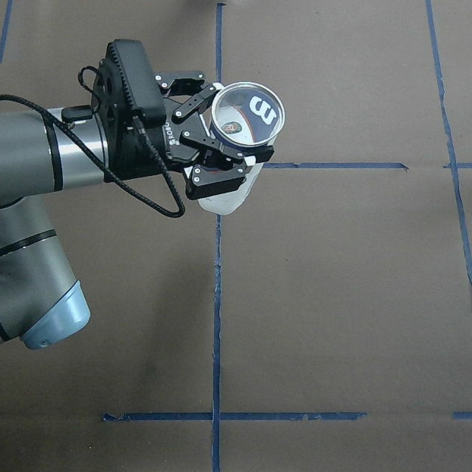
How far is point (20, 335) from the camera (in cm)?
55.0
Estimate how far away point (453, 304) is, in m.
0.82
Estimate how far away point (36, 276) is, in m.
0.54
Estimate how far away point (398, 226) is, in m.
0.86
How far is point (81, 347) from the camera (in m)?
0.79
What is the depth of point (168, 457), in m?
0.74
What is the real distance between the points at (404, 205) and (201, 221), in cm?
33.6
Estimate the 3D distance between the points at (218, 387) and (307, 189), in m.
0.35
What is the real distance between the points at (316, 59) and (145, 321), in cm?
56.2
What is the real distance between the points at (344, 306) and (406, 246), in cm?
14.3
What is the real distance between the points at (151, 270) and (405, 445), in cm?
44.8
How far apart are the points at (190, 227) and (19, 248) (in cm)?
35.4
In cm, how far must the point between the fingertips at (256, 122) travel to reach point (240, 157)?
6.6
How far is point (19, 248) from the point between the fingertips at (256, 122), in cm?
28.2
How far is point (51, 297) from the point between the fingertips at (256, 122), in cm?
28.6
